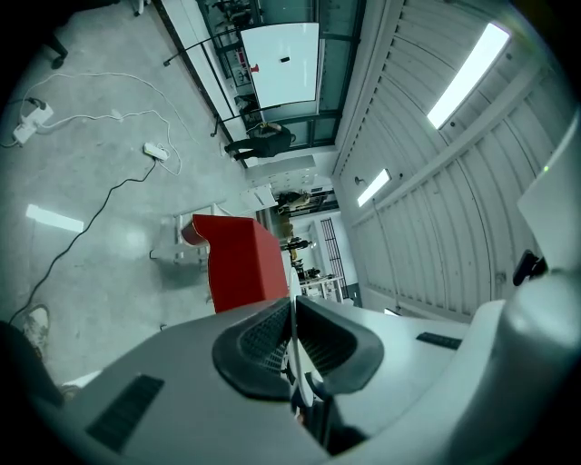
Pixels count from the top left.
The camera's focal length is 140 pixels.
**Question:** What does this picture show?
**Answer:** It is a sideways wide-angle view from a robot's gripper of an indoor workspace with a grey floor, a red object, a whiteboard and a ceiling with bright lights.

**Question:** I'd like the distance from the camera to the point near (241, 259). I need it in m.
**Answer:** 0.54 meters

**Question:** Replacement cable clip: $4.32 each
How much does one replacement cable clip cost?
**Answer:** One replacement cable clip costs $4.32.

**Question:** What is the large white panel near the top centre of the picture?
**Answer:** It looks like a whiteboard.

